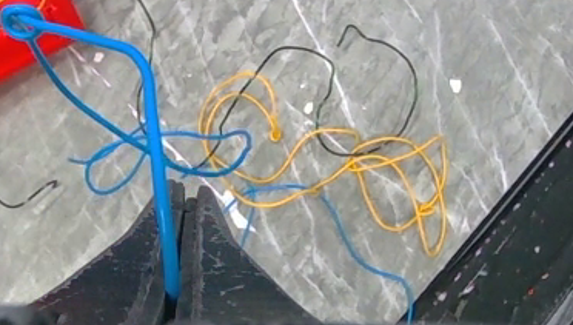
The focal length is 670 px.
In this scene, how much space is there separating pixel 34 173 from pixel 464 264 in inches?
11.05

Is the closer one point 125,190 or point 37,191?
point 37,191

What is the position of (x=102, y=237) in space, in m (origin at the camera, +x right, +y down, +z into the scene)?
(-0.114, 0.046, 0.403)

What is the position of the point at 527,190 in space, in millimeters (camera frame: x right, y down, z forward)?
(161, 18, 470)

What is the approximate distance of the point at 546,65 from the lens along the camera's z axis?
0.490m

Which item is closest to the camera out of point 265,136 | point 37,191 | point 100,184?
point 37,191

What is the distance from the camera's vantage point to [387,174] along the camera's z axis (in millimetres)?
449

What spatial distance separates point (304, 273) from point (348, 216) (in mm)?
47

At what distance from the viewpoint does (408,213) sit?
17.62 inches

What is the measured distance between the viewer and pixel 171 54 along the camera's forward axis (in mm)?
434

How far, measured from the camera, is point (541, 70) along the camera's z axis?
19.24 inches

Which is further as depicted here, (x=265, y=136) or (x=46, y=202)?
(x=265, y=136)

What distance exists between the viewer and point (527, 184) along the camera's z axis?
1.555 feet

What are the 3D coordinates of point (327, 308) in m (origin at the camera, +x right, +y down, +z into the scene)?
(0.024, 0.090, 0.424)

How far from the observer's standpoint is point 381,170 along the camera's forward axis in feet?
1.472

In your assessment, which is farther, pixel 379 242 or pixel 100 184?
pixel 379 242

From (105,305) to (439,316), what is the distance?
384mm

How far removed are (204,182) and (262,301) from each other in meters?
0.343

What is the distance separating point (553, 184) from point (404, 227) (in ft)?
0.370

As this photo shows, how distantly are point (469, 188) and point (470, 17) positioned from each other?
4.89 inches

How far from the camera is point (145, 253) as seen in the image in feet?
0.328

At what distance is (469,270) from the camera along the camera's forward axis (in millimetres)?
447

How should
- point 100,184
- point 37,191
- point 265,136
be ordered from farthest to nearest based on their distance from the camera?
point 265,136
point 100,184
point 37,191
